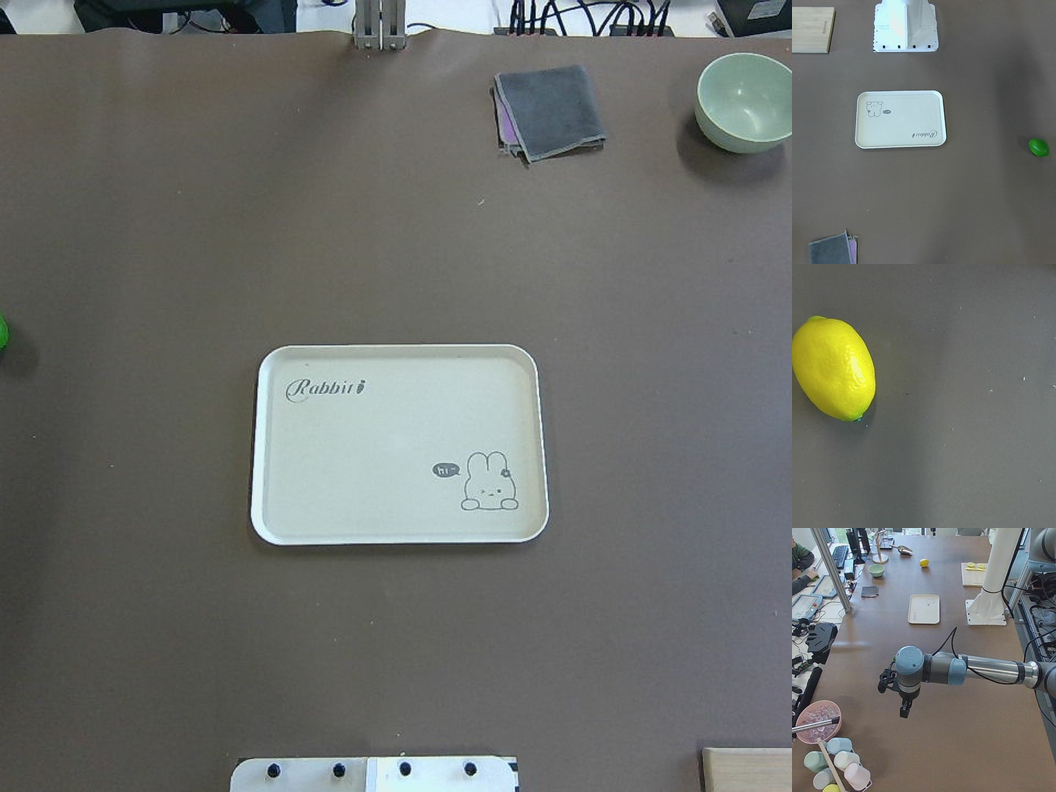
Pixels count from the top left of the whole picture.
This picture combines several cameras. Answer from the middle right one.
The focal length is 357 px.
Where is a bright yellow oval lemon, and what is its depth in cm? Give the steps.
Pixel: (833, 367)
Endpoints: (805, 322), (863, 414)
Apparent span = sqrt((863 - 805)**2 + (414 - 322)**2) = 109 px
Real span ~ 8.8 cm
Distance = focal length * real span / apparent span = 357 * 8.8 / 109 = 28.8 cm
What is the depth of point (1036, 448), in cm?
34.9
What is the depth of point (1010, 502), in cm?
36.0
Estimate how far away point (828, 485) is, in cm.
36.4
